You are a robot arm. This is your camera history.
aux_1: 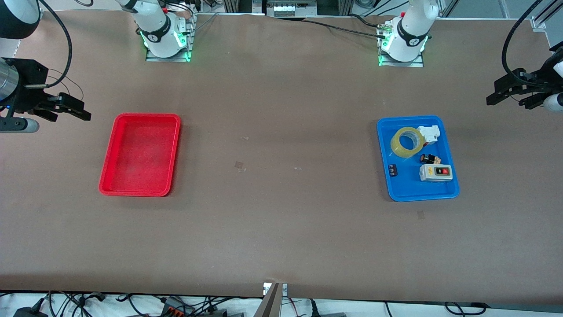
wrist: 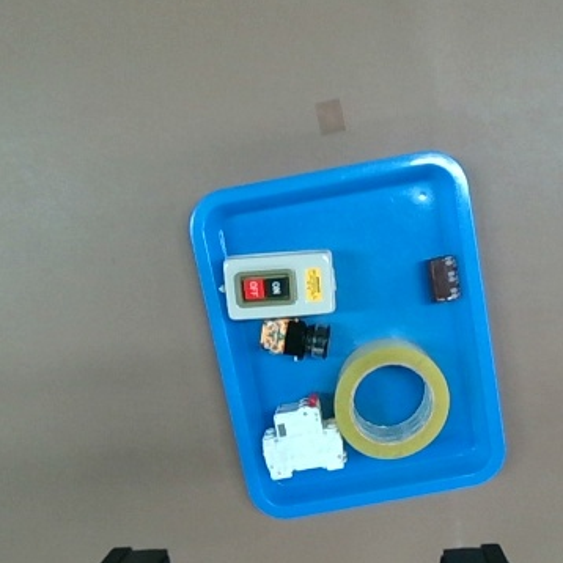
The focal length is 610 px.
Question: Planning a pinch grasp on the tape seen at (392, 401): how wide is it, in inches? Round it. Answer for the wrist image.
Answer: 4

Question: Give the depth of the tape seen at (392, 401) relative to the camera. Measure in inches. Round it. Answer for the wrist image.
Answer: 25

